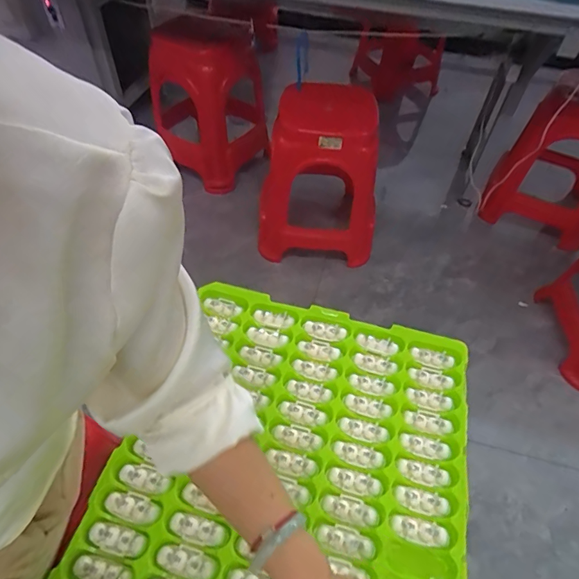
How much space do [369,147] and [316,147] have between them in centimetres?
14.6

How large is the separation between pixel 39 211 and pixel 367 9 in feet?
3.916

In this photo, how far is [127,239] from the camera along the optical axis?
0.768 feet

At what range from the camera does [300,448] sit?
51.7 cm

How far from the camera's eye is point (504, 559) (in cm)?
95.4

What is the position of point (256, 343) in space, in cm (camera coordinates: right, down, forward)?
(-4.6, 7.5, 60.4)

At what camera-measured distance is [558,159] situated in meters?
1.844

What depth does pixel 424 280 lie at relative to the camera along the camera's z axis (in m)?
1.554

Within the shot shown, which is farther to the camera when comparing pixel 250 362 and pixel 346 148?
pixel 346 148

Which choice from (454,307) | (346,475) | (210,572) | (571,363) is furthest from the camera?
(454,307)

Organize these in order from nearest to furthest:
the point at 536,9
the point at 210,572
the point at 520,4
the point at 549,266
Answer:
1. the point at 210,572
2. the point at 520,4
3. the point at 536,9
4. the point at 549,266

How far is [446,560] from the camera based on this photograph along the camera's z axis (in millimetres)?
443

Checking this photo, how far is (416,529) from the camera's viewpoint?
18.24 inches

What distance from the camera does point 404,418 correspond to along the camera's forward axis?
0.544 m

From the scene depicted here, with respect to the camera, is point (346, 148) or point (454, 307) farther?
point (454, 307)

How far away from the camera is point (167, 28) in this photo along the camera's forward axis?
51.53 inches

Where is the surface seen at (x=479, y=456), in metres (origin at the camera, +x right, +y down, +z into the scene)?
(0.480, 0.421, 1.089)

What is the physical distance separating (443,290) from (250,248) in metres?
0.674

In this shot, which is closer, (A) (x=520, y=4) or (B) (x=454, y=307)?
(A) (x=520, y=4)

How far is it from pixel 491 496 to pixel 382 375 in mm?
694

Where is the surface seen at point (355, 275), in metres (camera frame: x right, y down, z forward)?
(0.225, -0.049, 1.462)

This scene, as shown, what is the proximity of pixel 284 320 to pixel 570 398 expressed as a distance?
1.032 metres

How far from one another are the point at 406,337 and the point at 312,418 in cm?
17.7
